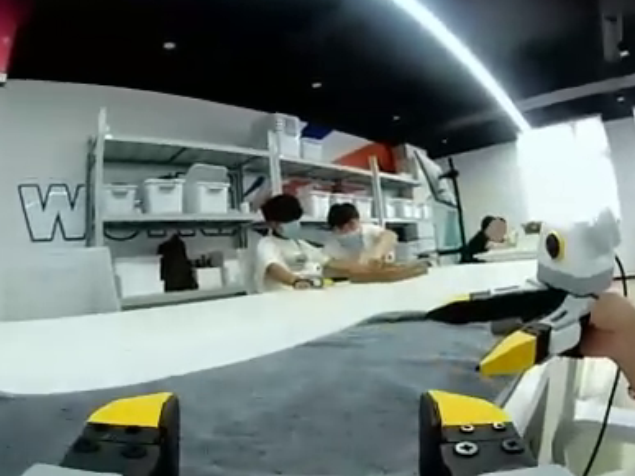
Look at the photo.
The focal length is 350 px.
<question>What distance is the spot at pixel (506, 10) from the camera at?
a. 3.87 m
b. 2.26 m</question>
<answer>b</answer>
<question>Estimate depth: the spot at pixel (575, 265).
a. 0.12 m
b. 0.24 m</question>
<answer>b</answer>
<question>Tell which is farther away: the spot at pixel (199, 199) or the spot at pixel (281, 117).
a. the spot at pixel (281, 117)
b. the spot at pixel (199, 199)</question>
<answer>a</answer>
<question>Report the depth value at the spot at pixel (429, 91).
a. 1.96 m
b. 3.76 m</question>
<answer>b</answer>
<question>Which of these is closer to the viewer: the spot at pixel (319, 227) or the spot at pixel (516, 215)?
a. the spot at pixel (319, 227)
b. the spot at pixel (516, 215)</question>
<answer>a</answer>
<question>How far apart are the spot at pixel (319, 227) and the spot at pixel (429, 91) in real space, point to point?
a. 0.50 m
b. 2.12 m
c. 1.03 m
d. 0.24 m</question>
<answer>b</answer>
